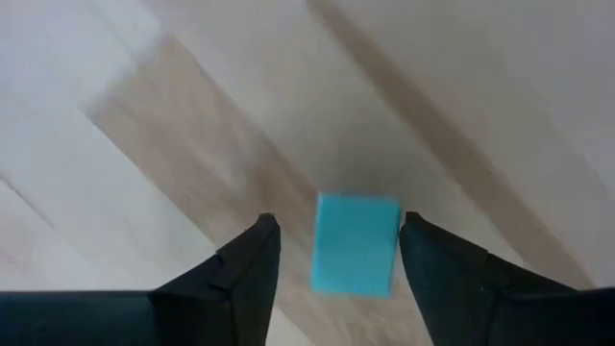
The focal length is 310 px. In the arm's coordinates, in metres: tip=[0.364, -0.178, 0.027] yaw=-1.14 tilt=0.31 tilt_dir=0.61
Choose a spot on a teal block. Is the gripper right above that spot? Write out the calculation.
Teal block: at (356, 243)
Where the gripper would land: (339, 230)
Offset right in the image ≈ 0.007 m
Offset up in the image ≈ -0.004 m
Image right, in the arm's axes = (cos(yaw), sin(yaw)) = (cos(-1.14), sin(-1.14)) = (0.418, -0.909)
Image up, in the arm's axes = (-sin(yaw), cos(yaw)) = (0.909, 0.418)
Move = offset right × image right + offset up × image up = 0.007 × (0.418, -0.909) + (-0.004) × (0.909, 0.418) = (-0.001, -0.008) m
Target = tip + move = (0.364, -0.178) + (-0.001, -0.008) = (0.363, -0.186) m
Distance to move = √((-0.001)² + (-0.008)²) = 0.008 m
Lined up (within 0.02 m)? 0.008 < 0.02, so yes
